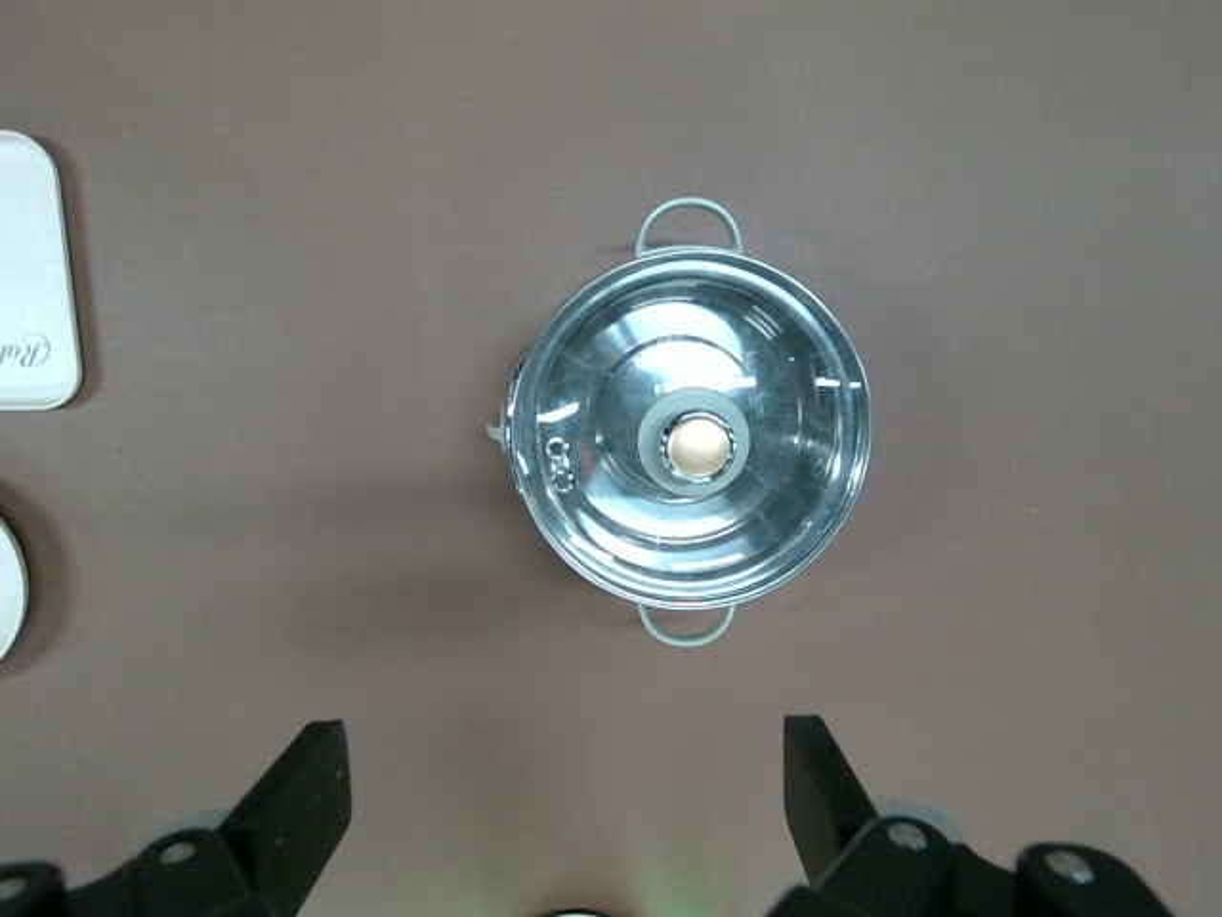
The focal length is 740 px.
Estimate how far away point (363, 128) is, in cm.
59.0
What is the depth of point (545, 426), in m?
0.537
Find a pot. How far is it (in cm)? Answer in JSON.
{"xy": [680, 430], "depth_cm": 44.7}
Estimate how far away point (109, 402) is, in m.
0.624
